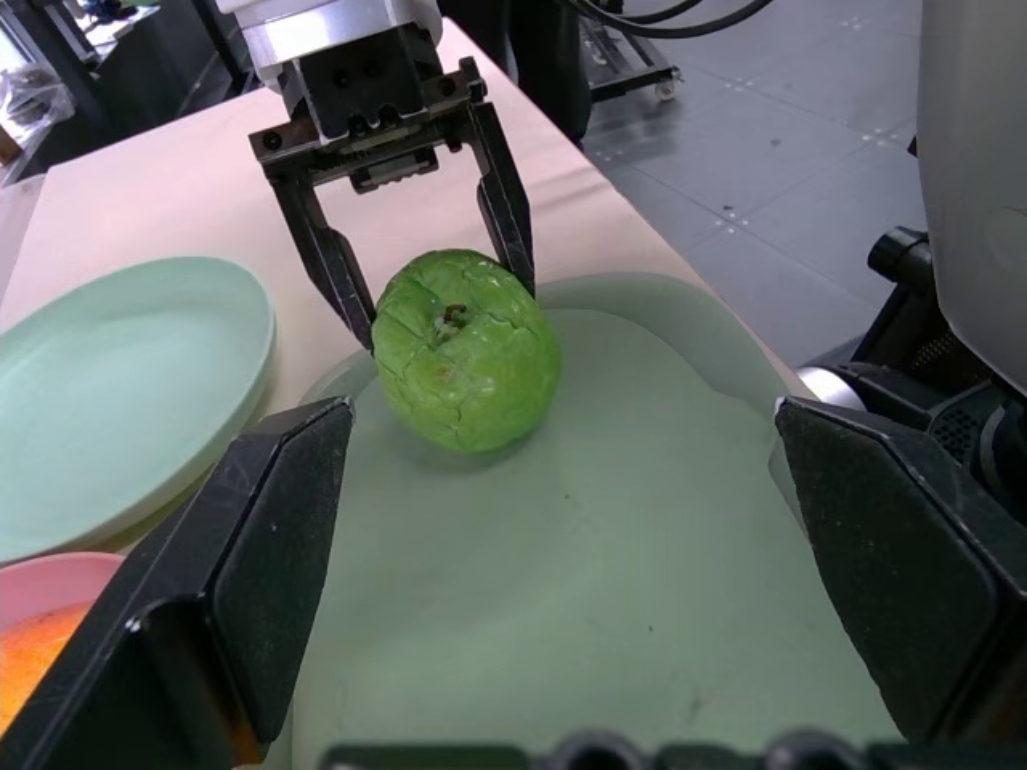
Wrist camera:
<question>I'm about to grab the apple. How wide is it, in centimeters? Answer in JSON.</question>
<answer>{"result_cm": 6.4}</answer>
<question>How far off is the apple from whoever took this picture, in centimeters? Answer in JSON.</question>
<answer>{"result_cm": 21.3}</answer>
